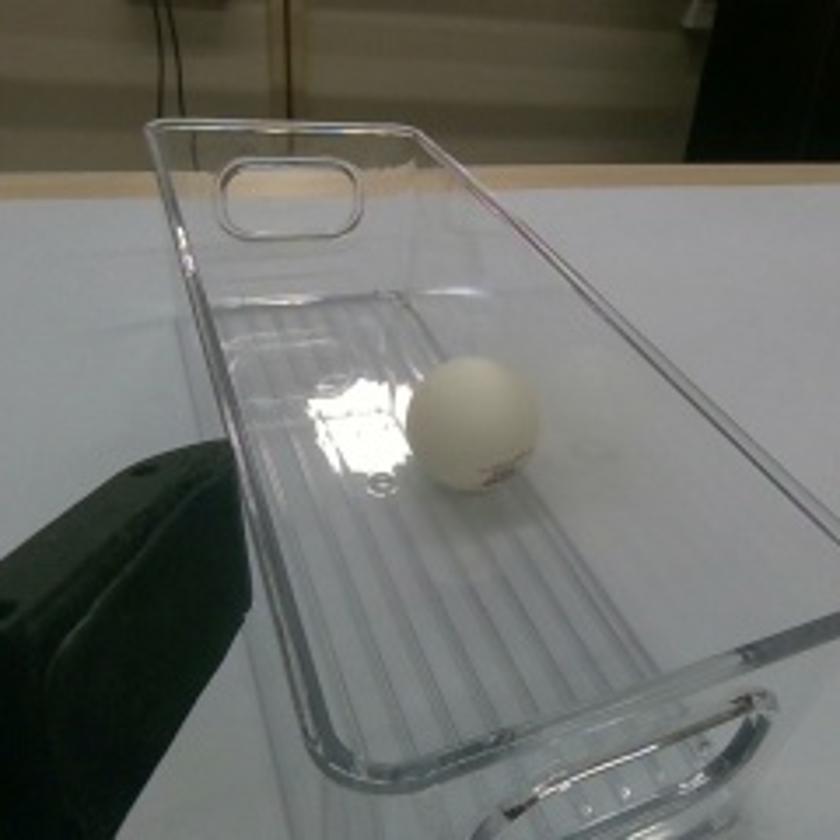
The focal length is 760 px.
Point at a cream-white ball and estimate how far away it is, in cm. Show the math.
Pixel: (470, 411)
Opposite edges: (407, 423), (537, 423)
Size in the image = 537 - 407 = 130 px
Real size ≈ 3.9 cm
Depth = focal length × real size / size in the image = 760 × 3.9 / 130 = 22.8 cm
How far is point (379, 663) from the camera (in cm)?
18.9
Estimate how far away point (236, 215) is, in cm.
29.2
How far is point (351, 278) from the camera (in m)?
0.33
